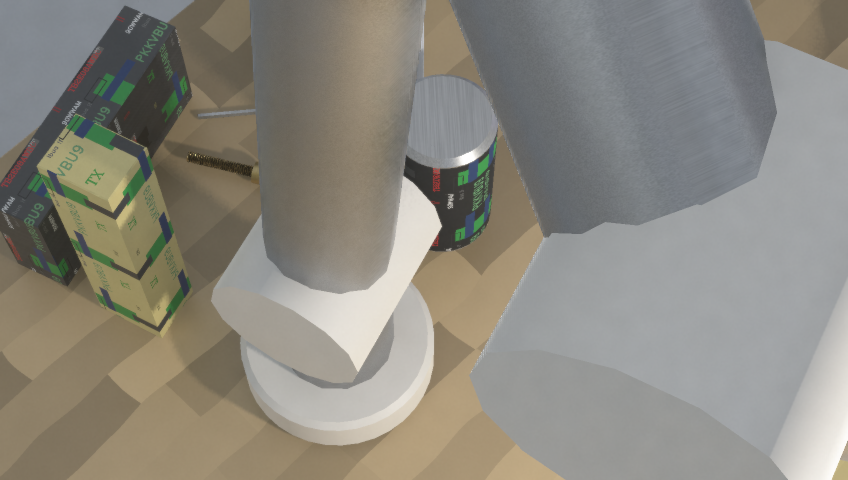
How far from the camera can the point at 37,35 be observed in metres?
2.10

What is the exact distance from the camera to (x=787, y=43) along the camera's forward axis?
1087 millimetres

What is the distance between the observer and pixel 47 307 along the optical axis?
99.3 centimetres

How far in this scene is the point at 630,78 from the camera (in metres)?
0.36

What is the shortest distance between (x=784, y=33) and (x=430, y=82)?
0.31 m

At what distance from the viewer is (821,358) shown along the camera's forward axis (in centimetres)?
35.7

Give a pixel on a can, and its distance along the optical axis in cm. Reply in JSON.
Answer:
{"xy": [453, 156], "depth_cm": 90.4}

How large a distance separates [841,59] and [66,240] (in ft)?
1.81

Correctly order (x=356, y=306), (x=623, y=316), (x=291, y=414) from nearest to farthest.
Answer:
(x=623, y=316) → (x=356, y=306) → (x=291, y=414)

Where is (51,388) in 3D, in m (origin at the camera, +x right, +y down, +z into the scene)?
(-0.237, 0.094, 0.968)

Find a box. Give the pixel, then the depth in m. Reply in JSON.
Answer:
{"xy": [117, 223], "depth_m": 0.838}

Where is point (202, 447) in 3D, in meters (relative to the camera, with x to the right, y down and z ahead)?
(-0.138, 0.130, 0.951)

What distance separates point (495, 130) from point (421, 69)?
0.292ft

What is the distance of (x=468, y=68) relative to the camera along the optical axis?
1.08 meters

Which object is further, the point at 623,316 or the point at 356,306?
the point at 356,306

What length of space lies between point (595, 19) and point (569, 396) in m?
0.09

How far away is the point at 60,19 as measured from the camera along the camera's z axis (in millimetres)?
2110

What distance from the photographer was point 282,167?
686 mm

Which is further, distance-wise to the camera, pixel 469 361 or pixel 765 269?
pixel 469 361
